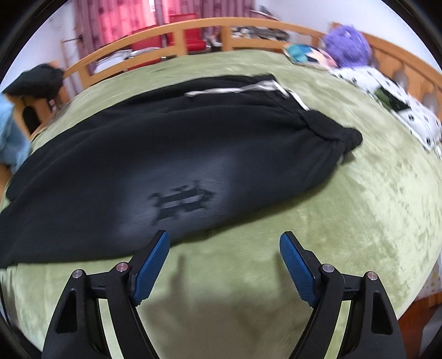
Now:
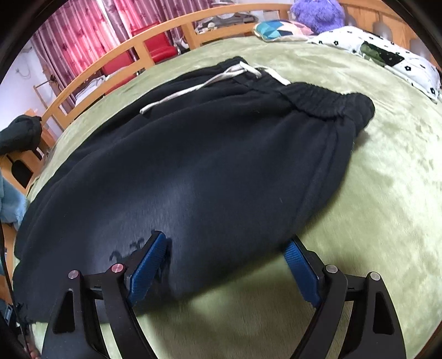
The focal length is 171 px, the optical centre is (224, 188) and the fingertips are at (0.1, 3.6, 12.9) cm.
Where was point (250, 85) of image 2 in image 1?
[279, 102]
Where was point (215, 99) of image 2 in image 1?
[251, 104]
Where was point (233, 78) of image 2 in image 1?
[265, 92]
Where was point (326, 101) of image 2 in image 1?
[330, 128]
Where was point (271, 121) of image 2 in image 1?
[289, 132]
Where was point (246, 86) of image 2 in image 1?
[275, 102]
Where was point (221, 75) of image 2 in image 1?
[256, 86]
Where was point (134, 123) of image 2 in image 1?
[176, 103]
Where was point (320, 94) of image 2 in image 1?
[327, 123]
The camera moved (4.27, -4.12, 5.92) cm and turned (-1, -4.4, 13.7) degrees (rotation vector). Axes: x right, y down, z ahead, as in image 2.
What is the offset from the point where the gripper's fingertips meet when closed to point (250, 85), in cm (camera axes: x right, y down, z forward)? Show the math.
Match in image 1: (279, 102)
Lens distortion: too large to triangulate
Estimated depth ≈ 20.8 cm
Right of the camera ≈ 3.8 cm
Down from the camera ≈ -14.6 cm
From the fingertips = (right, down, depth) - fingertips = (3.8, -14.6, 20.8) - (0.1, 3.6, 12.9) = (3.7, -18.2, 7.9) cm
Is that point where the fingertips would close? no
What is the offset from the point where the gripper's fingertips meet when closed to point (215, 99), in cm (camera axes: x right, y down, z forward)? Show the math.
Match in image 1: (251, 104)
Lens distortion: too large to triangulate
Estimated depth ≈ 20.7 cm
Right of the camera ≈ -1.2 cm
Down from the camera ≈ -12.0 cm
From the fingertips = (right, down, depth) - fingertips = (-1.2, -12.0, 20.7) - (0.1, 3.6, 12.9) = (-1.3, -15.6, 7.8) cm
Is that point where the fingertips would close? no
